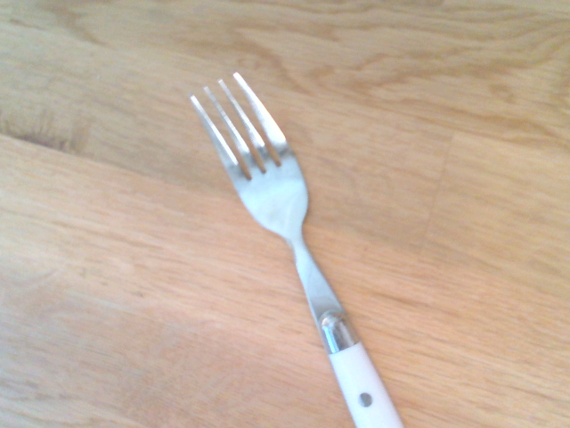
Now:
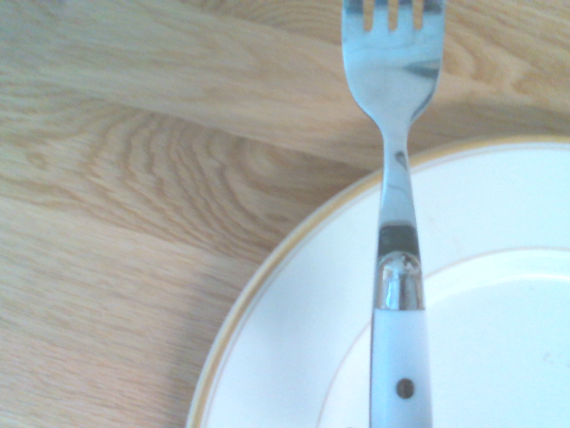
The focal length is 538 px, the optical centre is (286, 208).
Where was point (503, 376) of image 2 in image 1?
out of view
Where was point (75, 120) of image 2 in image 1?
[540, 46]
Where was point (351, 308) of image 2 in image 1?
out of view
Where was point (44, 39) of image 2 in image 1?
out of view
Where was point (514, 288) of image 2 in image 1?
out of view
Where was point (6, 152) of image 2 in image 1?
[464, 85]
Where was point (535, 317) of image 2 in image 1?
out of view
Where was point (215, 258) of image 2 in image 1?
out of view
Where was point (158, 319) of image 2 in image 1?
out of view
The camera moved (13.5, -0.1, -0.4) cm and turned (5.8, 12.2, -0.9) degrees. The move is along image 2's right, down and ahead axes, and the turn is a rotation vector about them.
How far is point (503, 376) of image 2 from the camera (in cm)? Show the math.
Same point in image 1: out of view, so can't triangulate
Depth ≈ 20.6 cm
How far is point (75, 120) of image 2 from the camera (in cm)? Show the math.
Same point in image 1: (540, 46)
Lens distortion: small
Corrected for the turn = (540, 46) rotated by (-5.8, -12.2, 0.9) degrees = (409, 116)
Parallax in x = 409 - 75 = 334 px
Pixels from centre = 409 - 286 = 123 px
Depth = (focal length × move right - pixels from centre × move ahead) / parallax = (538 × 13.5 - 123 × (-0.4)) / 334 = (7263 - (-49.2)) / 334 = 7312.2 / 334 = 21.9 cm
